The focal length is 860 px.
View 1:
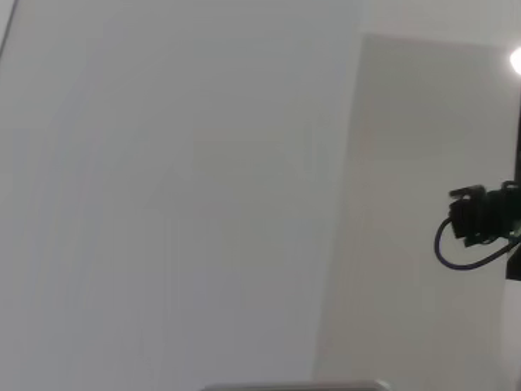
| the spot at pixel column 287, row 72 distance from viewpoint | 98 cm. |
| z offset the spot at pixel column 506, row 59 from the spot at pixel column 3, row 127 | 114 cm. |
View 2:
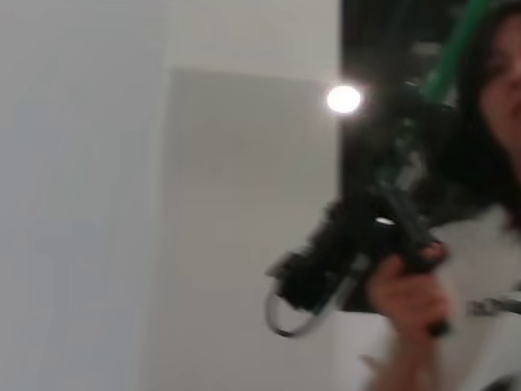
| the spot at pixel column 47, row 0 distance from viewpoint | 96 cm. |
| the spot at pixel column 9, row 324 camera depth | 79 cm. |
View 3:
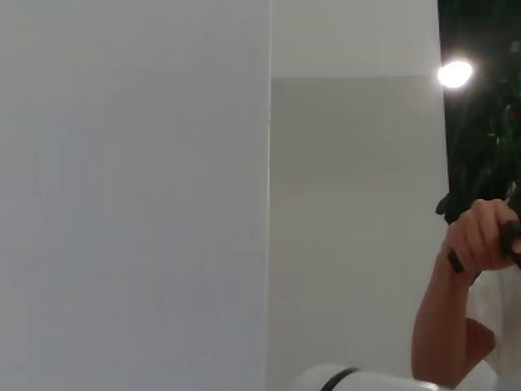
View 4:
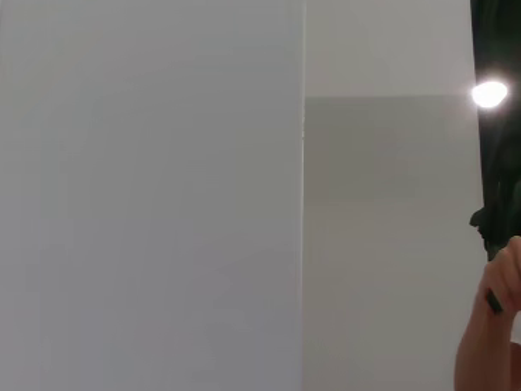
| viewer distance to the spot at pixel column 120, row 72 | 110 cm. |
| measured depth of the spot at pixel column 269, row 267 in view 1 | 89 cm. |
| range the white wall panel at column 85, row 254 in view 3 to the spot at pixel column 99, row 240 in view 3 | 2 cm. |
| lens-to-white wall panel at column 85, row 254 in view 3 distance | 97 cm. |
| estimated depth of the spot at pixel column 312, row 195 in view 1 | 92 cm. |
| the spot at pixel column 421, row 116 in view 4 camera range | 212 cm. |
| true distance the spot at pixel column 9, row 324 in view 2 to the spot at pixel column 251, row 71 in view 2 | 137 cm. |
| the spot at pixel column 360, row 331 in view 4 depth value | 183 cm. |
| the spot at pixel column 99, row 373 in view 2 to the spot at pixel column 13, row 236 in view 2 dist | 16 cm. |
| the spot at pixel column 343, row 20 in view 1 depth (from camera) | 101 cm. |
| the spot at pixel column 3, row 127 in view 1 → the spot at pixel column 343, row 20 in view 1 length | 40 cm. |
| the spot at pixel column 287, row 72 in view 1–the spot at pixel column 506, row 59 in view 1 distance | 123 cm. |
